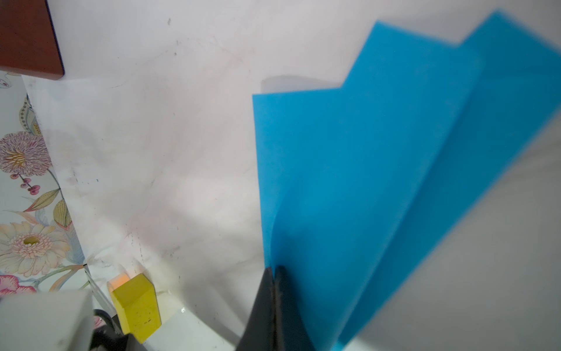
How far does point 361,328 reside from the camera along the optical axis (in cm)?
7.8

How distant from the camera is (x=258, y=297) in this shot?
0.240ft

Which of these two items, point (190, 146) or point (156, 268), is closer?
point (190, 146)

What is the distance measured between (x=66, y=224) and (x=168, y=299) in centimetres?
49.7

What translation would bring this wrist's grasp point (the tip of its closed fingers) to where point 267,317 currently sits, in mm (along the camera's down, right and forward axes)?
(-4, -1, -30)

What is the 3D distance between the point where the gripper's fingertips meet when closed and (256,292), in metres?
0.025

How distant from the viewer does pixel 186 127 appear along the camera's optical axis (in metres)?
0.108

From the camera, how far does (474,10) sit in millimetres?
42

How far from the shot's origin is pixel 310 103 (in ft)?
0.215

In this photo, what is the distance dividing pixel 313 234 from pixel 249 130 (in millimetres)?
48

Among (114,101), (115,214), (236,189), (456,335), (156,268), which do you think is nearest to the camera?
(456,335)

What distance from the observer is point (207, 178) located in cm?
10.9

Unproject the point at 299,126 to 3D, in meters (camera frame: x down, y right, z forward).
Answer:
(-0.013, 0.009, 0.070)

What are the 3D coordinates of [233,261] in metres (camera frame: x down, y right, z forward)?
(0.052, -0.023, 0.116)

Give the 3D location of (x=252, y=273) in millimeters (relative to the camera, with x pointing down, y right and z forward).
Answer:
(56, -12, 109)

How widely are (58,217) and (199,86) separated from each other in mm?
633

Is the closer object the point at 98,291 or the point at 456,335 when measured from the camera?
the point at 456,335

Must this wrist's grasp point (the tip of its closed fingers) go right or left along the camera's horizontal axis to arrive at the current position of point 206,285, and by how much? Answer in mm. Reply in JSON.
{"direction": "left", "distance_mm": 48}

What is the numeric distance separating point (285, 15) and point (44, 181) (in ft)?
2.176

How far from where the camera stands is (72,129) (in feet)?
0.832

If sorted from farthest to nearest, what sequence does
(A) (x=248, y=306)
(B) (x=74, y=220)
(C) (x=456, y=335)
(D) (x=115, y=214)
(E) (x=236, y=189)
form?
(B) (x=74, y=220), (D) (x=115, y=214), (A) (x=248, y=306), (E) (x=236, y=189), (C) (x=456, y=335)

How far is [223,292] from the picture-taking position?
132 mm

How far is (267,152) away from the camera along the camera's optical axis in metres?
0.081

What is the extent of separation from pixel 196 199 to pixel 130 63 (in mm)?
95

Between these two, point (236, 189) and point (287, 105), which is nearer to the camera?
point (287, 105)

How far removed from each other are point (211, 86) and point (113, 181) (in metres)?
0.187

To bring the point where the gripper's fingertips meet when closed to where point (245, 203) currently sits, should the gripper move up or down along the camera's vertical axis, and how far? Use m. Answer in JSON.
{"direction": "up", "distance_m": 0.033}
